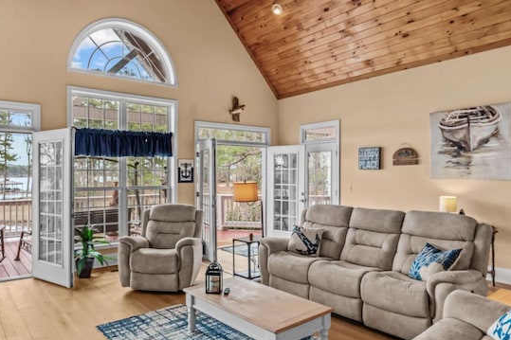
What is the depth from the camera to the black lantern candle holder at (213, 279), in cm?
308.2
